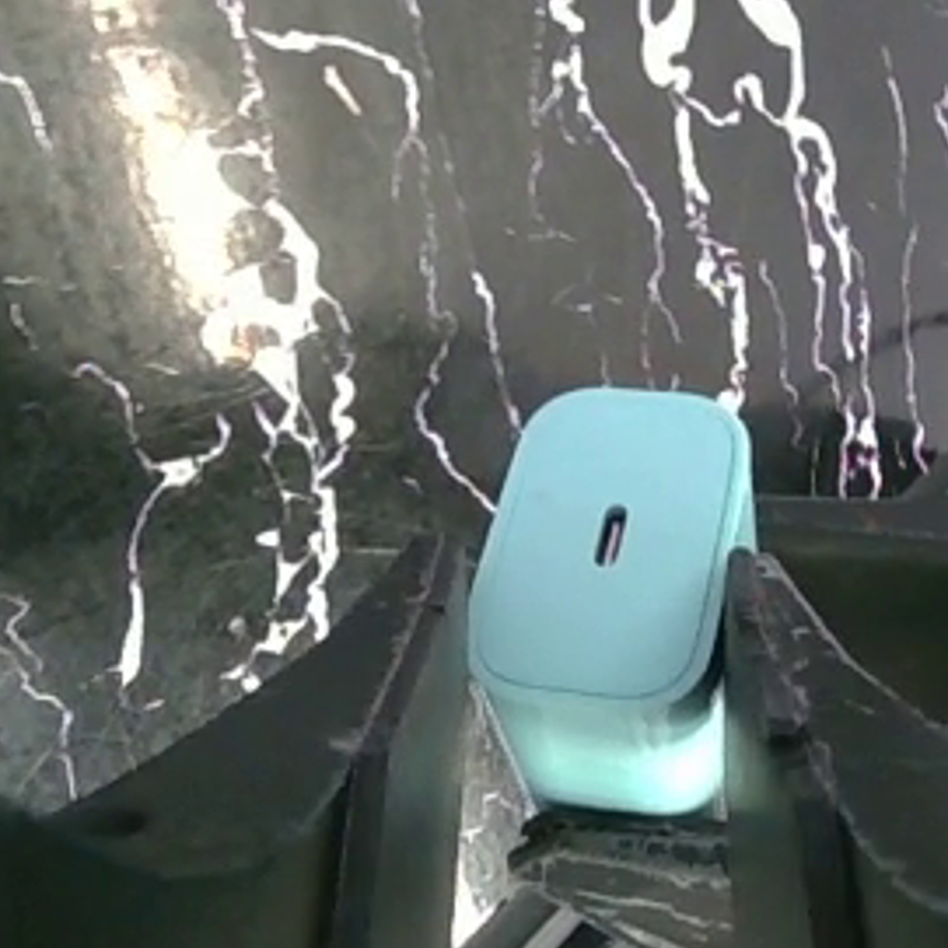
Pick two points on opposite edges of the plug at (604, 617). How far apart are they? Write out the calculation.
True size ~ 4.9 cm
Opposite edges: (578, 805), (637, 390)
Size in pixels = sqrt((637 - 578)**2 + (805 - 390)**2) = 419 px
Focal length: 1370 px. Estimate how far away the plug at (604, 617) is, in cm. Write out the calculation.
Depth = focal length * true size / size in pixels = 1370 * 4.9 / 419 = 16.0 cm
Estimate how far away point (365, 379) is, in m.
0.276
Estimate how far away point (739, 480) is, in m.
0.156
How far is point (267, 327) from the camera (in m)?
0.255
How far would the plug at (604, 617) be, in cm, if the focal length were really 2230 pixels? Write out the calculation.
Depth = focal length * true size / size in pixels = 2230 * 4.9 / 419 = 26.1 cm
